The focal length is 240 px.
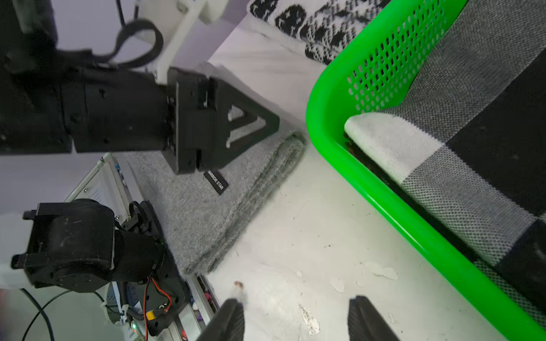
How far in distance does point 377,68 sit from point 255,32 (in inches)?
13.02

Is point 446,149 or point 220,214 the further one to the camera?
point 220,214

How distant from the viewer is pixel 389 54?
243 mm

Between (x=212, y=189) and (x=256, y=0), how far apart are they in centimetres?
32.5

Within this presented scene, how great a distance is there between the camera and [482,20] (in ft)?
0.70

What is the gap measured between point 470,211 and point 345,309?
5.86 inches

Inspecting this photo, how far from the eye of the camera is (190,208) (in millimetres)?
371

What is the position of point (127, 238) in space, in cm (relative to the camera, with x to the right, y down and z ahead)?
(-19.2, 8.5, 33.7)

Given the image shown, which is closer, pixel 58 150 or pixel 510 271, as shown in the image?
pixel 510 271

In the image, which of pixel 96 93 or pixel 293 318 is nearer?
pixel 96 93

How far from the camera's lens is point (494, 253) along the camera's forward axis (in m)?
0.14

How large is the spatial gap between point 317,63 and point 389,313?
0.33 meters

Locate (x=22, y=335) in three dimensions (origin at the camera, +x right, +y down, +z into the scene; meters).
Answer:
(-0.448, 0.278, 0.468)

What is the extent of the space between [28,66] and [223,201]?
0.23 metres

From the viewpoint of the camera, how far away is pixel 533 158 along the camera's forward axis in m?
0.16

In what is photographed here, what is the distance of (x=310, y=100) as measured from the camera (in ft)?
0.77

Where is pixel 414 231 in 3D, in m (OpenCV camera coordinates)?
(0.098, 0.039, 0.156)

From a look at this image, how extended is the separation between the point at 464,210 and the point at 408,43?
0.18 m

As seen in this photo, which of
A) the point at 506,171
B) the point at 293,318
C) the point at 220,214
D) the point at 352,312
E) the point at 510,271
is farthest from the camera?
the point at 220,214

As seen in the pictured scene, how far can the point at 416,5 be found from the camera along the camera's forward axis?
22.8 centimetres

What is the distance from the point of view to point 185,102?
0.18 metres

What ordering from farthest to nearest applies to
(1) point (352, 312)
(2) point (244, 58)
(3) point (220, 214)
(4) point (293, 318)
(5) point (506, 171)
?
(2) point (244, 58), (3) point (220, 214), (4) point (293, 318), (5) point (506, 171), (1) point (352, 312)

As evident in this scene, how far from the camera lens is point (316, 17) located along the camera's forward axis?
1.140 ft
